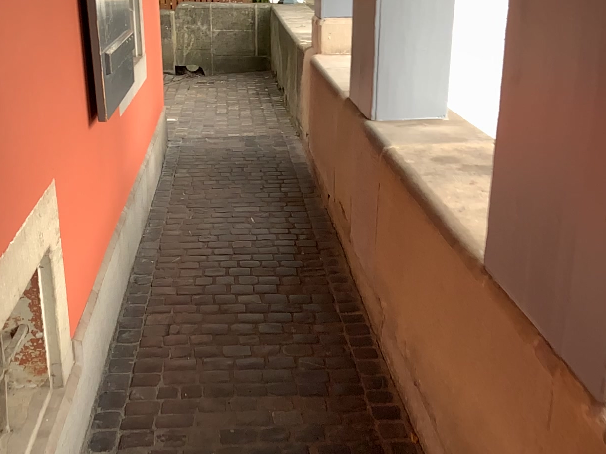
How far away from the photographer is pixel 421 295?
2271mm

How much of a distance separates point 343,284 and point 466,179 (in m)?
1.19

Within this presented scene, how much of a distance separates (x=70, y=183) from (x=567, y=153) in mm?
1526

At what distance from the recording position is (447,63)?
10.8ft

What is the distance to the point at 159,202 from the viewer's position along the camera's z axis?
4.57m

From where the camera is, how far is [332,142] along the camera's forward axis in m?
4.18

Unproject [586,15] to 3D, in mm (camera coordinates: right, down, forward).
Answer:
(432, -323, 1250)

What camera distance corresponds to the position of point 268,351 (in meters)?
2.87

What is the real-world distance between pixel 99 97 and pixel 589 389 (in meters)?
2.21

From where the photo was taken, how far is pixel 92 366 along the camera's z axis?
2526mm

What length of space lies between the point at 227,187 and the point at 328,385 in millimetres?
2375

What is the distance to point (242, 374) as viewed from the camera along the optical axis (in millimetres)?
2712

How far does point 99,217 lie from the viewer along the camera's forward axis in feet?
9.48

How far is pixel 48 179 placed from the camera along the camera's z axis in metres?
2.06

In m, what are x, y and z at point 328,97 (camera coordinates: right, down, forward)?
(0.14, -0.70, 4.36)

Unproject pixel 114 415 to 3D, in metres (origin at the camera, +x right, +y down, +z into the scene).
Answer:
(-0.59, 0.59, 2.45)

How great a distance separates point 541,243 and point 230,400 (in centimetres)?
138
